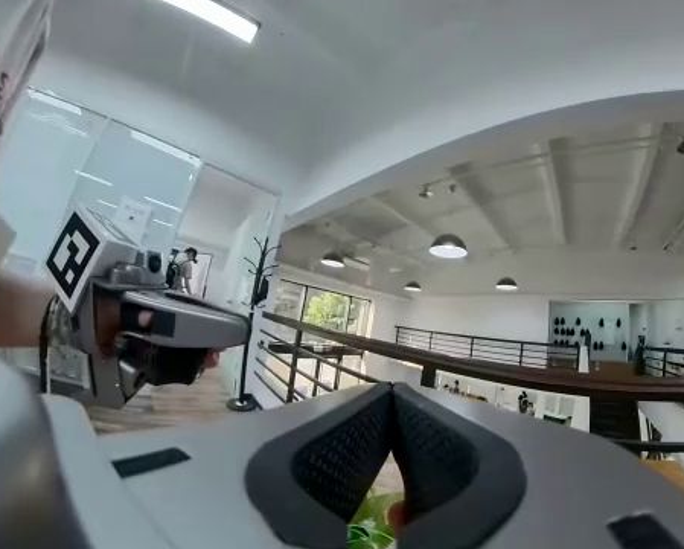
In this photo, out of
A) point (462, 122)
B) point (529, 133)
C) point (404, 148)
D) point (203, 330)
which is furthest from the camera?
point (404, 148)

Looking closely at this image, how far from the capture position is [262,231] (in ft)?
9.032

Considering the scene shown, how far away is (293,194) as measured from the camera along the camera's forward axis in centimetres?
285.6

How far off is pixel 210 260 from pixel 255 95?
2958 mm

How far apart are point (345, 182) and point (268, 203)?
51.98 inches

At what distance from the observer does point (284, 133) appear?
2771 mm

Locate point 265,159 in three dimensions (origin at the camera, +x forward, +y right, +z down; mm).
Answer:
(2652, -957, -1365)

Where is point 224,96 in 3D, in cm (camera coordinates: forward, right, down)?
(229.2, -148.1, -204.4)

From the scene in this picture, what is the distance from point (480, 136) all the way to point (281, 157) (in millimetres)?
2417

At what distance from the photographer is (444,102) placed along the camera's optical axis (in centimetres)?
127.5

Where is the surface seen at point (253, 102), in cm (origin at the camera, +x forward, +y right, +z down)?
(250.7, -119.1, -209.5)

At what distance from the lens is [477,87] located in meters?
1.069

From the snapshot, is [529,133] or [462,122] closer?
[529,133]

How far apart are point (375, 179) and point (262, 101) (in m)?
2.123

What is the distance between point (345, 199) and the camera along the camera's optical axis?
215.2 centimetres

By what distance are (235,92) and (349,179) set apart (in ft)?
6.592

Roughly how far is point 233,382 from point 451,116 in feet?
10.371

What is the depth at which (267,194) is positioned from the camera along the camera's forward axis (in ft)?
8.977

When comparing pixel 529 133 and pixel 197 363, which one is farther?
pixel 529 133

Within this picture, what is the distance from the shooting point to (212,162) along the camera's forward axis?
7.536ft

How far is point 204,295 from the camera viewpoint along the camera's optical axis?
4.225 meters

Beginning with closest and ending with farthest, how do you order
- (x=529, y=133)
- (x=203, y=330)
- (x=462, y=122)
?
1. (x=203, y=330)
2. (x=529, y=133)
3. (x=462, y=122)
